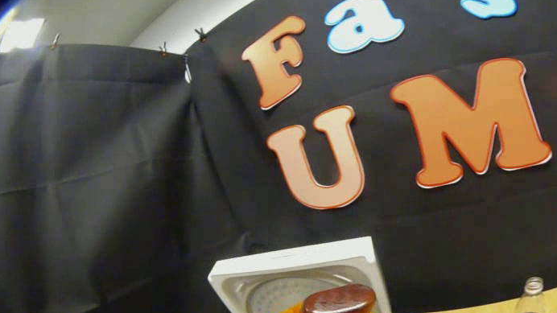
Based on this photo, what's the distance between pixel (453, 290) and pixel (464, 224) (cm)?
23.5 centimeters
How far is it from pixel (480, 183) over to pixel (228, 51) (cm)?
103.5 centimeters
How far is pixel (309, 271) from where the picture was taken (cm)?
25.3 centimeters
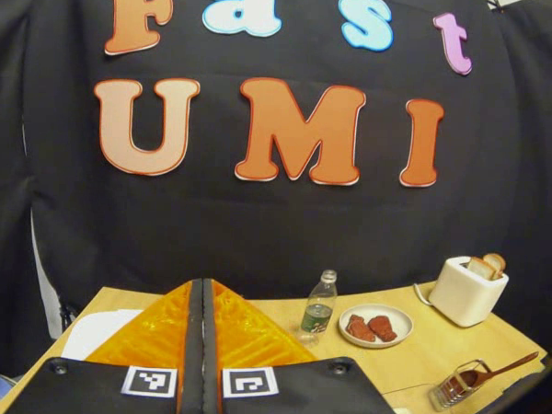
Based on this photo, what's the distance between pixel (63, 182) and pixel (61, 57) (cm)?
48.3 centimeters
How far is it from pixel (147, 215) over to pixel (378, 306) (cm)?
73.3 centimeters
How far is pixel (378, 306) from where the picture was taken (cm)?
74.8 centimeters
